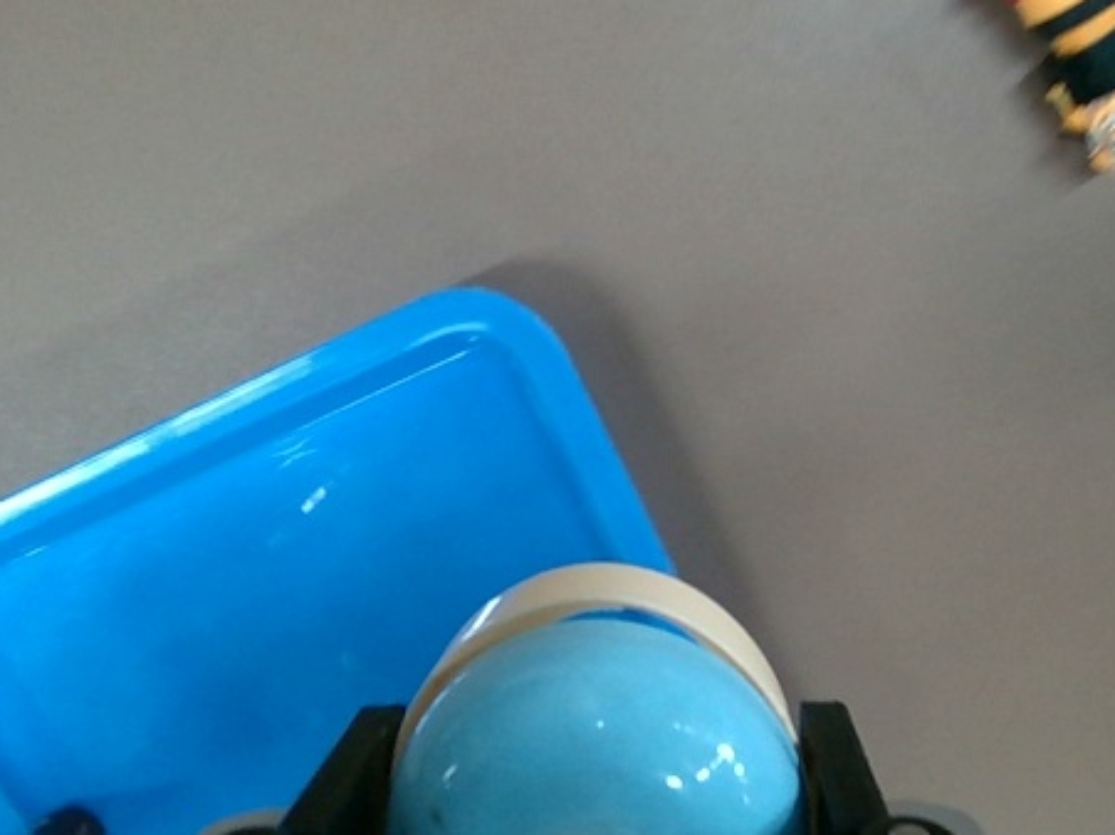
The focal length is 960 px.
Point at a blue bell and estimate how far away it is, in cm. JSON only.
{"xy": [597, 789], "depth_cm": 11.6}
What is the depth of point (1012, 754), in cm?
37.5
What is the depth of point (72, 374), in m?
0.354
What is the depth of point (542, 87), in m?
0.323
